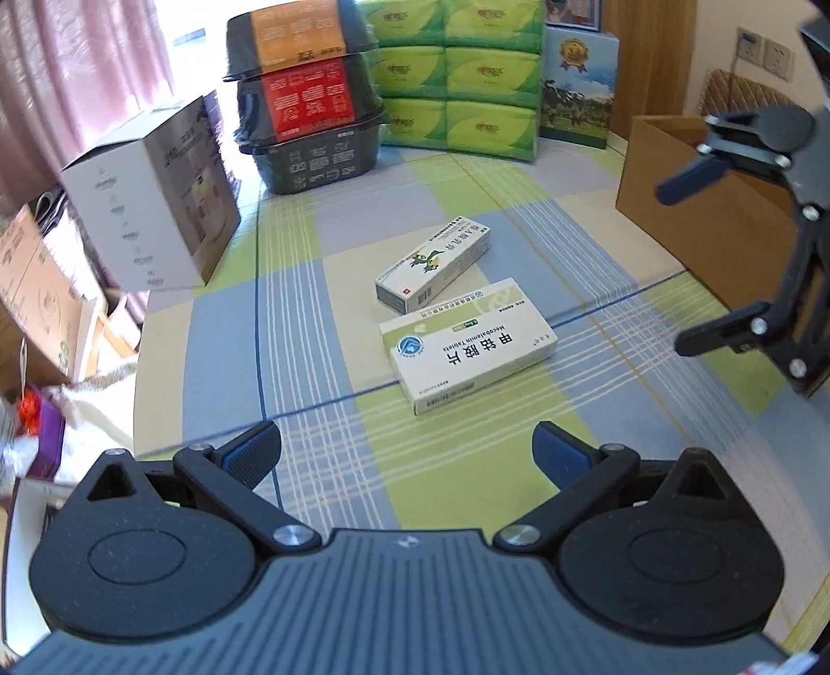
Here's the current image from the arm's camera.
From the lens, the slim box at (433, 265) is about 32.7 cm away.
Looking at the tabletop at (218, 332) and the large medicine box at (467, 345), the one further back is the tabletop.
The breadth of the slim box at (433, 265) is about 4.3 cm.
